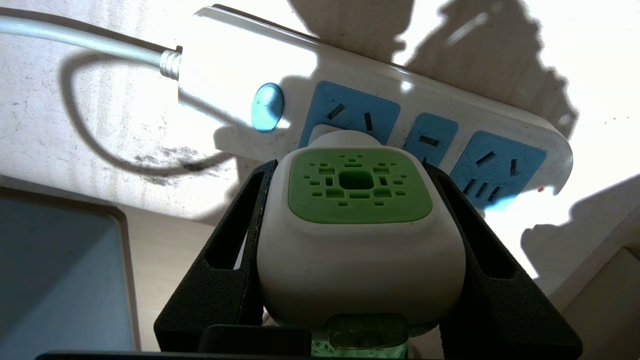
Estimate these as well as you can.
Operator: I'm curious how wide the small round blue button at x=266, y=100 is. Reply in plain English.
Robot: Side to side, the width of the small round blue button at x=266, y=100 is about 13mm.
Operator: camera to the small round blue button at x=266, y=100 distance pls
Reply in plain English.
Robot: The distance from the camera to the small round blue button at x=266, y=100 is 133mm.
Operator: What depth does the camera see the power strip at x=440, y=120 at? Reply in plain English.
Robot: The estimated depth of the power strip at x=440, y=120 from the camera is 127mm.
